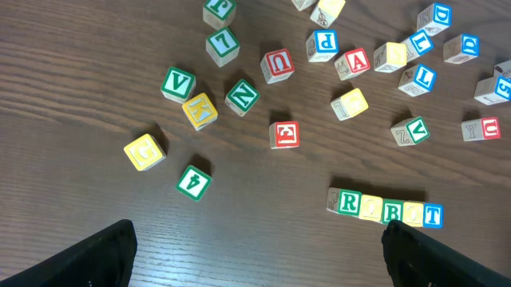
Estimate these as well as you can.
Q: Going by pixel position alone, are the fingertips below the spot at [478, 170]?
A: yes
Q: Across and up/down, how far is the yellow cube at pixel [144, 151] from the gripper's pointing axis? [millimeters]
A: left 120 millimeters / down 58 millimeters
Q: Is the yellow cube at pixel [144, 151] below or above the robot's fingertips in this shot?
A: above
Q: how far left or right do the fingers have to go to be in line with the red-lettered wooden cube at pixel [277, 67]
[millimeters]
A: right 24 millimeters
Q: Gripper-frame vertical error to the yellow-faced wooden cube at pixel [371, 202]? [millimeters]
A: down 136 millimeters
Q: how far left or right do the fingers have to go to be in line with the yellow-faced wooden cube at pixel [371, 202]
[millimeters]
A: right 143 millimeters
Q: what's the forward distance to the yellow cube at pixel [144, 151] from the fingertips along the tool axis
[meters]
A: approximately 0.174 meters
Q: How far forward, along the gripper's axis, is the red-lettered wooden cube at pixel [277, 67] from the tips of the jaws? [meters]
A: approximately 0.252 meters
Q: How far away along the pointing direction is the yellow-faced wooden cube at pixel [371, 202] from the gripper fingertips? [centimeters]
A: approximately 18.7 centimeters
